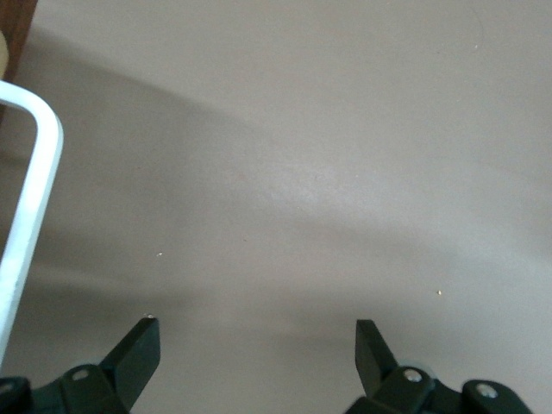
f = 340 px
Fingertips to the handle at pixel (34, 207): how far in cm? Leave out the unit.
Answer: 11.4
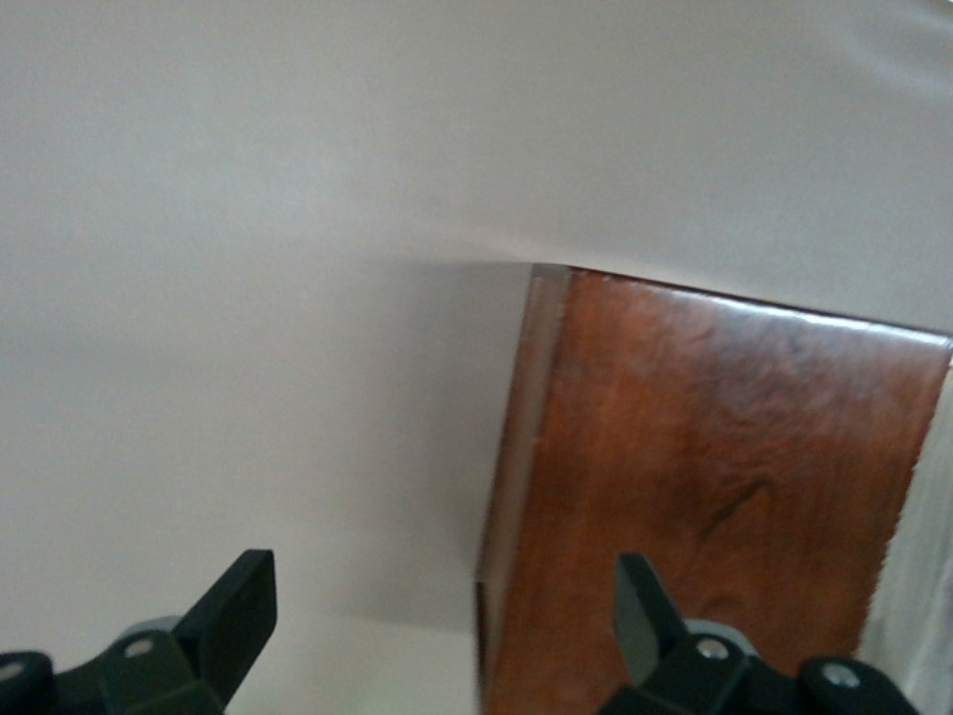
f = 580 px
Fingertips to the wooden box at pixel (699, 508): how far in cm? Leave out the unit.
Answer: 27.4
